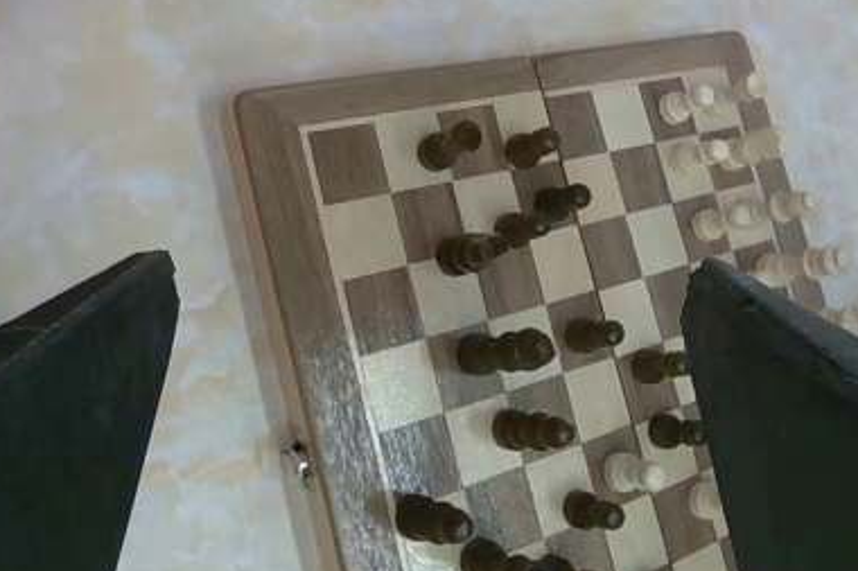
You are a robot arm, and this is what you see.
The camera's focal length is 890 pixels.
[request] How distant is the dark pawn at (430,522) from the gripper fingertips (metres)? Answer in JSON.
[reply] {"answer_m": 0.208}
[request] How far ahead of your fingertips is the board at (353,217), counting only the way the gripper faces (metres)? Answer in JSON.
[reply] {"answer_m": 0.135}
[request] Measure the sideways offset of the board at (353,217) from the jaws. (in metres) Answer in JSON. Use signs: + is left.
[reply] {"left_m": 0.029}
